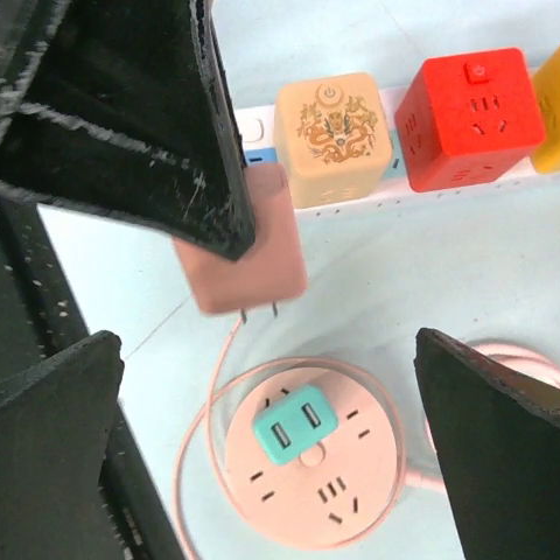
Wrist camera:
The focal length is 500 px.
If this scene were split into depth-ordered layers for compositing, would the layer for the teal plug at 296,420 sit below the layer for the pink charger plug at 259,280?
Answer:
yes
If a sonar at the camera pinged, whose echo would come back last, the pink charger plug at 259,280 or the teal plug at 296,420?
Answer:
the teal plug
